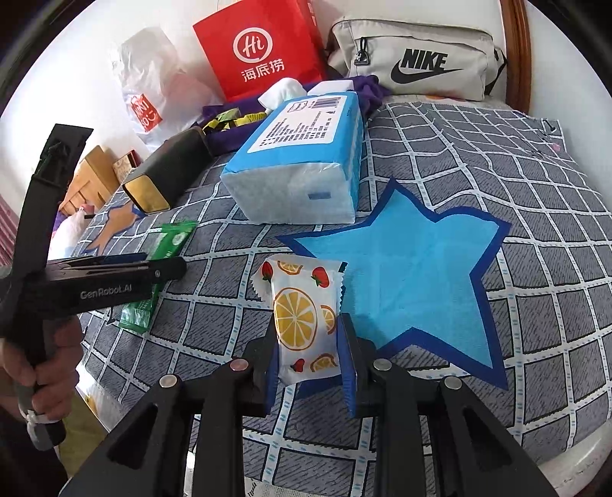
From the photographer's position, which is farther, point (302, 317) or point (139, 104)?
point (139, 104)

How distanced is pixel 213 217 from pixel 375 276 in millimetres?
163

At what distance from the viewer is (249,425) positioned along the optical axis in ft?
0.322

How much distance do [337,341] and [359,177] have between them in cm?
13.9

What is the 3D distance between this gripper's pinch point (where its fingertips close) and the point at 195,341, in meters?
0.082

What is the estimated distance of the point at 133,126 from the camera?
1.370ft

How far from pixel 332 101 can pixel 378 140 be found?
0.233 feet

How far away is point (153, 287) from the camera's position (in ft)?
0.563

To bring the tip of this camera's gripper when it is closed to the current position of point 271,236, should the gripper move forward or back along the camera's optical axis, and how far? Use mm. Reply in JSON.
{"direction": "forward", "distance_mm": 46}

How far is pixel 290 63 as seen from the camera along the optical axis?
342mm

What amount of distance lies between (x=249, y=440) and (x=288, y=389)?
0.120ft

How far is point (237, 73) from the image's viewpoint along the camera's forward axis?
36.9 cm

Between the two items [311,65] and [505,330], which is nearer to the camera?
[505,330]

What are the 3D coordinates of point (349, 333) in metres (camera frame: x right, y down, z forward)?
(0.016, 0.031, 0.097)

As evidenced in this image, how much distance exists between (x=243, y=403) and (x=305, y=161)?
0.127m

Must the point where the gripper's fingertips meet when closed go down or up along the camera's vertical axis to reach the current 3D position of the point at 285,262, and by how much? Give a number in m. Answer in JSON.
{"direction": "up", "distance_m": 0.036}

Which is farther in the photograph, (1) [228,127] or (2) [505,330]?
(1) [228,127]

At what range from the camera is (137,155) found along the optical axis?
2.259 feet

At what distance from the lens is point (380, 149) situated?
0.710ft

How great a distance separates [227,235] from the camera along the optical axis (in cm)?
19.1

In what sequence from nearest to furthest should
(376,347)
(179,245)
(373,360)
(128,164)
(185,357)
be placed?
1. (373,360)
2. (376,347)
3. (185,357)
4. (179,245)
5. (128,164)

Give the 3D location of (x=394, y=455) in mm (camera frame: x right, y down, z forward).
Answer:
(20, 46, 39)

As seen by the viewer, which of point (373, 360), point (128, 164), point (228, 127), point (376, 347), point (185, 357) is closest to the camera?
point (373, 360)

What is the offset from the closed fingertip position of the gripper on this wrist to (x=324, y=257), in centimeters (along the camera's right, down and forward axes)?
(0.8, -3.9, 2.1)

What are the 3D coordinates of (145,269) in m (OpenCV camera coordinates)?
(-0.105, 0.006, 0.123)

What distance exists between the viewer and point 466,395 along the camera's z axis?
0.055 m

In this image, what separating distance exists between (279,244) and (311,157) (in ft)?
0.214
